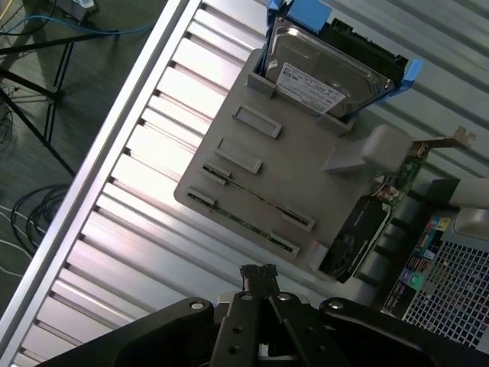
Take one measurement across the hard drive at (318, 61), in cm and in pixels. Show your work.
Physical size: about 10.1 cm
Endpoints: (271, 34), (379, 97)
Apparent size = sqrt((379 - 271)^2 + (97 - 34)^2) = 125 px
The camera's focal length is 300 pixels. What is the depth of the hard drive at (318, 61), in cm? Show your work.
Depth = focal length * physical size / apparent size = 300 * 10.1 / 125 = 24.2 cm
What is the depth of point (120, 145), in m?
0.364
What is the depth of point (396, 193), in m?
0.293
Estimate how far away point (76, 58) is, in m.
1.177
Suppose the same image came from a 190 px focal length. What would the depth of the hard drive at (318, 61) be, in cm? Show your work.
Depth = focal length * physical size / apparent size = 190 * 10.1 / 125 = 15.4 cm
